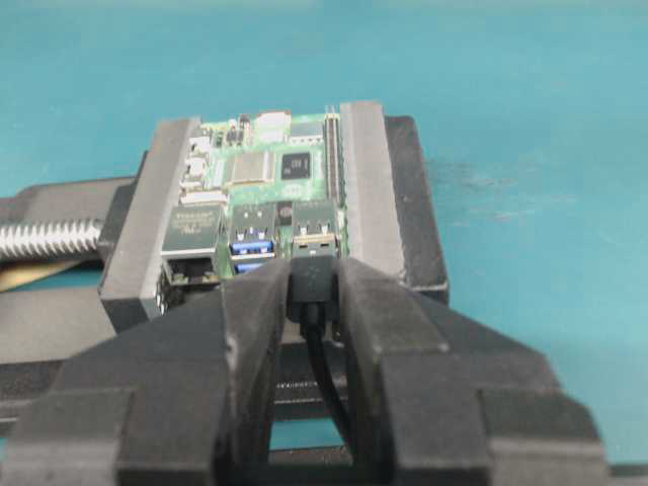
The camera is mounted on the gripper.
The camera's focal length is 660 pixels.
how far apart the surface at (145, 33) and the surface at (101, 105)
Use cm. About 10.4 centimetres.
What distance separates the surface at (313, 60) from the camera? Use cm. About 41.6 centimetres.
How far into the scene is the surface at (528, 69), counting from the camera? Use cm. About 37.0 centimetres.
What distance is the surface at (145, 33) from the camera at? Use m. About 0.464 metres.
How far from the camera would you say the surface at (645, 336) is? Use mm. About 217 millimetres.
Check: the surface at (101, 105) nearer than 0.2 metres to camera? No.
